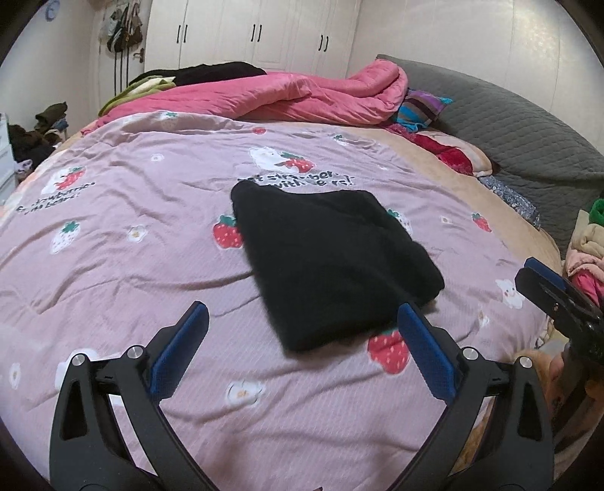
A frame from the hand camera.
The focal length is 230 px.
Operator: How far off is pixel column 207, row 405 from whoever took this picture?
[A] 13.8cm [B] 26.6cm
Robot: A
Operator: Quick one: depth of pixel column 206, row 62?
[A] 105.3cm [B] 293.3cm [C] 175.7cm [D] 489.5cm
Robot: C
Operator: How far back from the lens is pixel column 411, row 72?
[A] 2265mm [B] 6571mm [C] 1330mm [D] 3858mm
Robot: C
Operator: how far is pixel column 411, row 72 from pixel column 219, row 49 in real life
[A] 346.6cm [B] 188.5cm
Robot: B
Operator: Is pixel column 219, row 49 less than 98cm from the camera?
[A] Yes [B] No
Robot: B
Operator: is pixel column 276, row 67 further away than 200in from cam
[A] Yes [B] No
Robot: B
